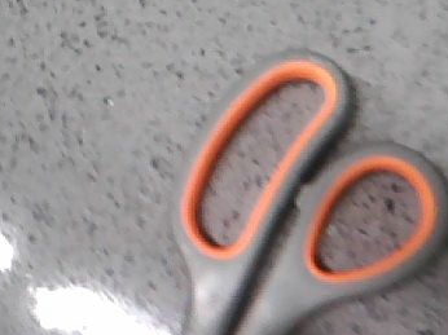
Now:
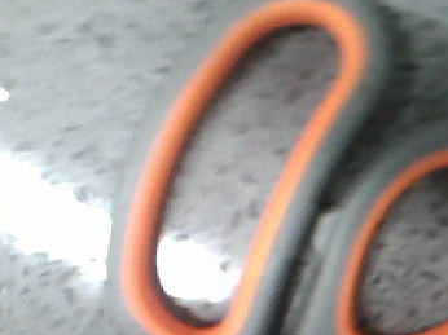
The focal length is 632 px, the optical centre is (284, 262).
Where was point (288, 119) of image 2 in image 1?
[287, 132]
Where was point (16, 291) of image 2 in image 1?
[108, 216]
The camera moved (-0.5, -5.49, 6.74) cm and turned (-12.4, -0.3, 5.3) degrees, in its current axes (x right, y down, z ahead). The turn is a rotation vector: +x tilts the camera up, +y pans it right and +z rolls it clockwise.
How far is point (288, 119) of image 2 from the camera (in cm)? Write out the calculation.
Same point in image 1: (287, 132)
Lens distortion: small
Corrected for the turn = (287, 132) rotated by (12.4, 0.3, -5.3) degrees = (271, -19)
Shift in y = -19 - 119 = -138 px
Pixels from centre = -19 - 262 = -281 px
Depth = (focal length · move down - pixels from centre · move ahead) / shift = (632 · (-5.49) - (-281) · 6.74) / (-138) = (-3469.68 - (-1893.94)) / (-138) = -1575.74 / (-138) = 11.4 cm
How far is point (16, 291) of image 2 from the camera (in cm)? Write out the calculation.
Same point in image 1: (108, 216)
Lens distortion: small
Corrected for the turn = (108, 216) rotated by (12.4, 0.3, -5.3) degrees = (95, 92)
Shift in y = 92 - 291 = -199 px
Pixels from centre = 92 - 262 = -170 px
Depth = (focal length · move down - pixels from centre · move ahead) / shift = (632 · (-5.49) - (-170) · 6.74) / (-199) = (-3469.68 - (-1145.8)) / (-199) = -2323.88 / (-199) = 11.7 cm
